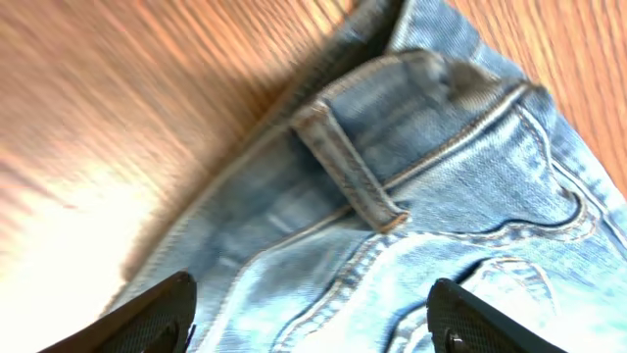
Q: How much larger is the depth of the waistband at <284, 211> than that of the point at <468, 312>, in m?
A: 0.072
Q: How far does the point at <252, 71> lie from the point of view of this shot, in m?
A: 0.129
Q: Which of the point at <116, 291> or the point at <64, 36> is the shorter distance from the camera?
A: point at <64, 36>
